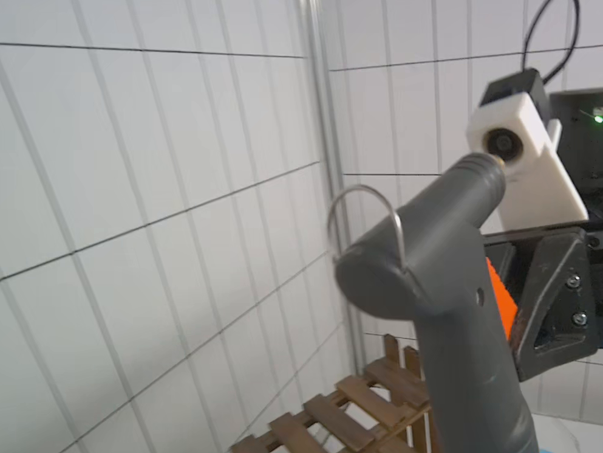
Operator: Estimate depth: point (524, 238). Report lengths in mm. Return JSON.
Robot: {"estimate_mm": 189}
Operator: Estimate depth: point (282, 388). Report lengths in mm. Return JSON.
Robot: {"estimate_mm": 688}
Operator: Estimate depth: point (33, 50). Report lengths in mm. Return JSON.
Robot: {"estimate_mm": 410}
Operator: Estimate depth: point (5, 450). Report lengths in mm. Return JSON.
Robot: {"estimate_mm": 378}
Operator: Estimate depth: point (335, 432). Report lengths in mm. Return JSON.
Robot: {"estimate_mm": 385}
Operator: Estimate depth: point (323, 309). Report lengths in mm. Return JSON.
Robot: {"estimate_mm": 783}
